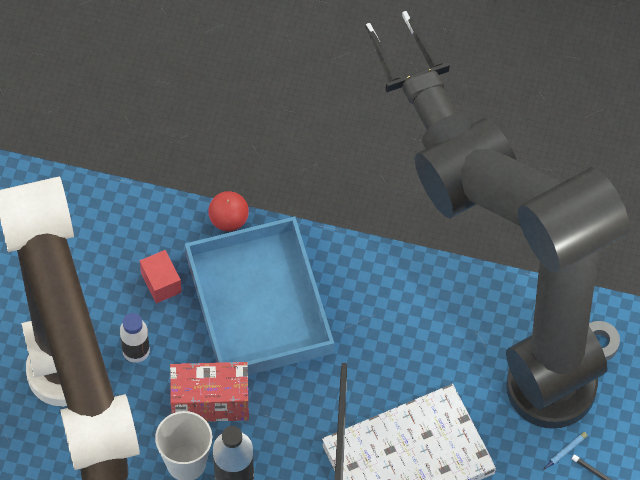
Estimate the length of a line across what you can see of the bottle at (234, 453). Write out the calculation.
Real span ≈ 5.8 cm
Opposite edges: (213, 453), (252, 453)
Apparent span = 252 - 213 = 39 px
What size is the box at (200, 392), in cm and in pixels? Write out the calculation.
Real span ≈ 11.6 cm
Opposite edges: (171, 393), (247, 391)
Apparent span = √((247 - 171)² + (393 - 391)²) = 76 px
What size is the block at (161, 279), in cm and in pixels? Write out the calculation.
Real span ≈ 6.9 cm
Opposite edges: (151, 256), (169, 296)
Apparent span = √((169 - 151)² + (296 - 256)²) = 44 px
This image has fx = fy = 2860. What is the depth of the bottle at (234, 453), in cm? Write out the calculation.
Depth = focal length · real span / apparent span = 2860 · 5.8 / 39 = 425.3 cm
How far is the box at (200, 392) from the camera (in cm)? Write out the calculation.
Depth = focal length · real span / apparent span = 2860 · 11.6 / 76 = 436.5 cm
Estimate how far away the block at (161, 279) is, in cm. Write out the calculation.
Depth = focal length · real span / apparent span = 2860 · 6.9 / 44 = 448.5 cm
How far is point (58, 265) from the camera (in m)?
3.866
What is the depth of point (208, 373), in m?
4.365
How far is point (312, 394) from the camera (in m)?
4.435
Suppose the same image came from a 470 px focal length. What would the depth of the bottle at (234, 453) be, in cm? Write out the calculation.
Depth = focal length · real span / apparent span = 470 · 5.8 / 39 = 69.9 cm
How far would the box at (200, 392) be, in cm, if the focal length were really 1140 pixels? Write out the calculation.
Depth = focal length · real span / apparent span = 1140 · 11.6 / 76 = 174.0 cm
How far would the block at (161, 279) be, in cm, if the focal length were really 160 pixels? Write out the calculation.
Depth = focal length · real span / apparent span = 160 · 6.9 / 44 = 25.1 cm
